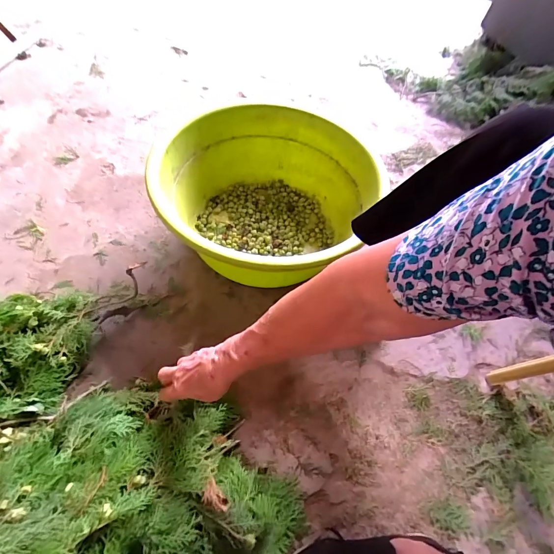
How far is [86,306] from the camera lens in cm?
59.3

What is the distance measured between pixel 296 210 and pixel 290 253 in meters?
0.130

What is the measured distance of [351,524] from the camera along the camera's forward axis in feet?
1.680

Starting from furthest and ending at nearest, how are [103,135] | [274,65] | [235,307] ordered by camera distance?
[274,65] > [103,135] > [235,307]

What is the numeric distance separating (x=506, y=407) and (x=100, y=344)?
2.473 ft

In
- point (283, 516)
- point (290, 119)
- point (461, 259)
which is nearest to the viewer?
point (461, 259)

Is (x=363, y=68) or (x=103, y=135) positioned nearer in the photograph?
(x=103, y=135)

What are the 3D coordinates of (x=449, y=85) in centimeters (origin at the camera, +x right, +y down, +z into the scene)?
(62.1, -68.8, 119.1)

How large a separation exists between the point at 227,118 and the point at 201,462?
66.0 centimetres

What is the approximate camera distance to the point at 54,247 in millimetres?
715

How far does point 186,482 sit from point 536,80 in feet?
4.830

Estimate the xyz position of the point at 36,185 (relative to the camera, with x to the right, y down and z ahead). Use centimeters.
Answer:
(-58.1, -22.2, 80.1)

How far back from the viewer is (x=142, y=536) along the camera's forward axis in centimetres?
36.3

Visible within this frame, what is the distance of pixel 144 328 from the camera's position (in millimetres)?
629

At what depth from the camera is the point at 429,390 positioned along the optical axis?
62.8 centimetres

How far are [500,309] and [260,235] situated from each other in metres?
0.589

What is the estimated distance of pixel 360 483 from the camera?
21.54 inches

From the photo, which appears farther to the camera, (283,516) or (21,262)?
(21,262)

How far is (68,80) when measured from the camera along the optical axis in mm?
1059

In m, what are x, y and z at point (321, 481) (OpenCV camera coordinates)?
(0.072, 0.330, 0.534)

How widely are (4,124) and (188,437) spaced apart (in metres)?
0.993

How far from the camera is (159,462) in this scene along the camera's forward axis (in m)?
0.440
